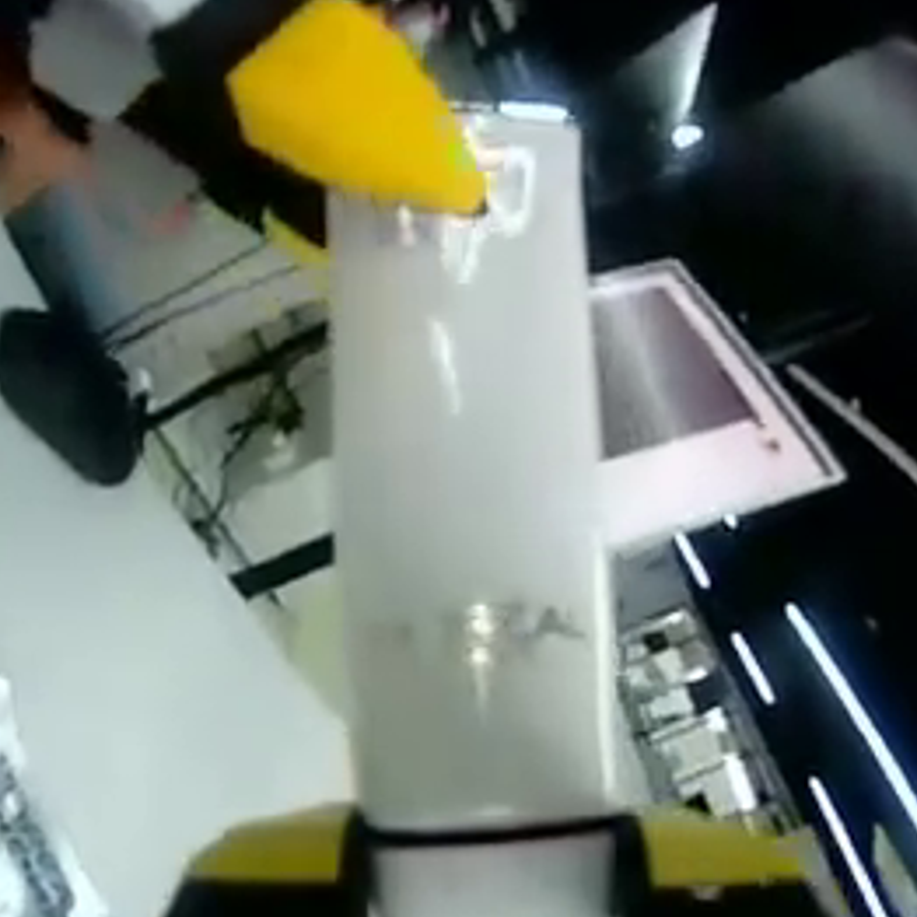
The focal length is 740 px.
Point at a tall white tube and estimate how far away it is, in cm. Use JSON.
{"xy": [477, 596], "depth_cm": 10.7}
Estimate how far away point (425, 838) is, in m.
0.101
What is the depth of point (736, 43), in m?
2.844
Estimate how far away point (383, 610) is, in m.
0.107
